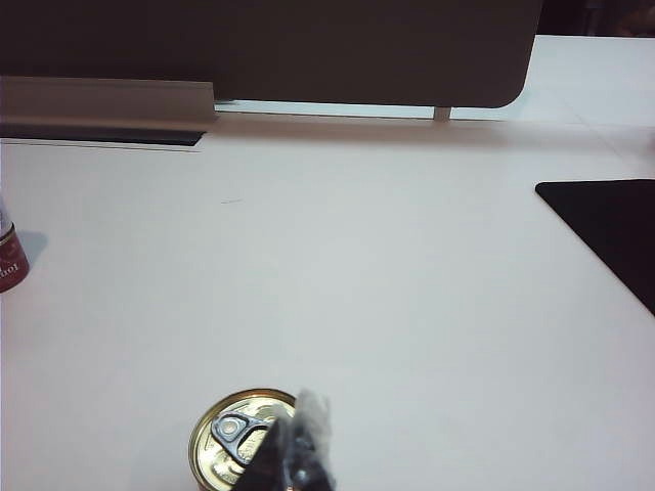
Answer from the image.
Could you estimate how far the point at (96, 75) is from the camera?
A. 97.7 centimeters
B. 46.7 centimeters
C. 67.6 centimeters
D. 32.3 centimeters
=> C
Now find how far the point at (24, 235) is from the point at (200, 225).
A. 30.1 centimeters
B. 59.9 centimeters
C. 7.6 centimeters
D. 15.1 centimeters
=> D
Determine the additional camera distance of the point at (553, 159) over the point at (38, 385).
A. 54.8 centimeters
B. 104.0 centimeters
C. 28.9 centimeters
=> C
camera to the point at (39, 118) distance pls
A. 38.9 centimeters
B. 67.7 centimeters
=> B
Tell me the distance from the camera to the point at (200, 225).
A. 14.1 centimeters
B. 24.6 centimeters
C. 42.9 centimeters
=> C
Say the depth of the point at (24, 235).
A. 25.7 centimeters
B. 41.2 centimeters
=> B
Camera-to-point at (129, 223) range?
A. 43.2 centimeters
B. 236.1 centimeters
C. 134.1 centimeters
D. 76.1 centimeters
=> A
